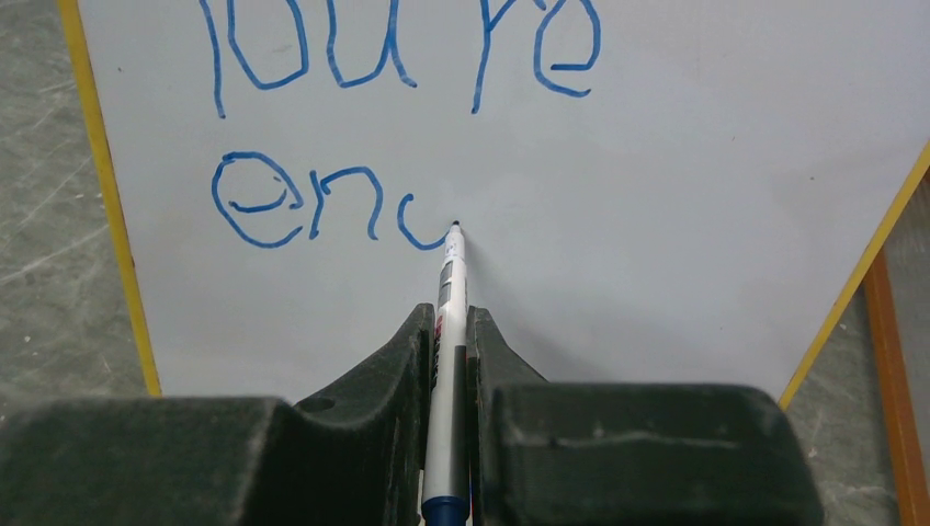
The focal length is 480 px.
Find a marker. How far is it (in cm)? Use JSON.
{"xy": [446, 498], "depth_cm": 9.0}
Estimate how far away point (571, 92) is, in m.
0.188
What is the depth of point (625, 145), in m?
0.199
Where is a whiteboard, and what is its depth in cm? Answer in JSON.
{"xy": [664, 147], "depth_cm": 20.0}
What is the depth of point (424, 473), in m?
0.097
